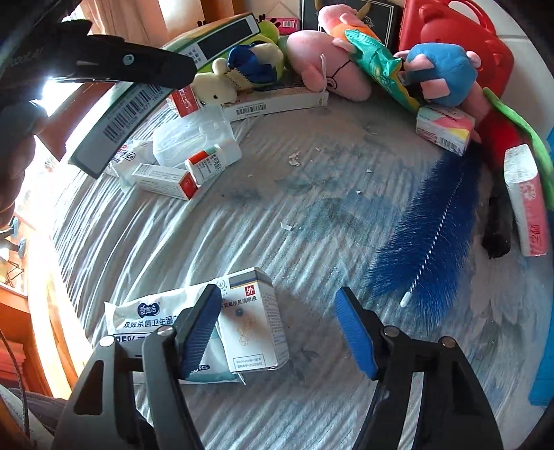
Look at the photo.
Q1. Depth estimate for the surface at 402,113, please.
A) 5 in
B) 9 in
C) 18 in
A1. B) 9 in

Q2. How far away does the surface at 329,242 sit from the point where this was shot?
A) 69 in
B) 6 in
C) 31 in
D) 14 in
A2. B) 6 in

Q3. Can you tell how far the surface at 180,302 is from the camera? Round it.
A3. 5 in

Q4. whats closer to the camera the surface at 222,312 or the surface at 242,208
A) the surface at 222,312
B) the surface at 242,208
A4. A) the surface at 222,312

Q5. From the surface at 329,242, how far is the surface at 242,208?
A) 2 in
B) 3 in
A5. B) 3 in

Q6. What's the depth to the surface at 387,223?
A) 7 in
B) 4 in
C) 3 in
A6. A) 7 in

